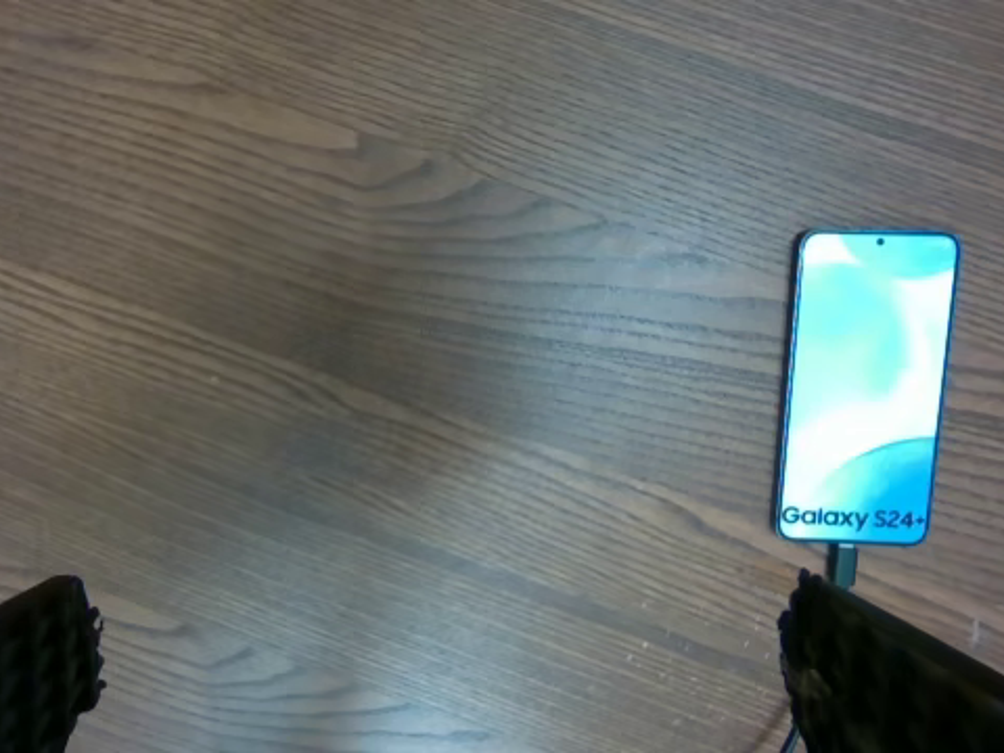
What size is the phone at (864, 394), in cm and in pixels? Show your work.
Physical span ~ 15.7 cm
Endpoints: (851, 542), (880, 230)
Span in pixels = sqrt((880 - 851)**2 + (542 - 230)**2) = 313 px
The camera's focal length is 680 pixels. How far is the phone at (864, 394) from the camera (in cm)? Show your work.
Depth = focal length * physical span / span in pixels = 680 * 15.7 / 313 = 34.1 cm
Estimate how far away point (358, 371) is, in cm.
35.9
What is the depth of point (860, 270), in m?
0.329
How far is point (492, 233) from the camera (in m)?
0.347
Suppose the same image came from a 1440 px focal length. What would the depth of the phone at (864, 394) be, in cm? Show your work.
Depth = focal length * physical span / span in pixels = 1440 * 15.7 / 313 = 72.2 cm
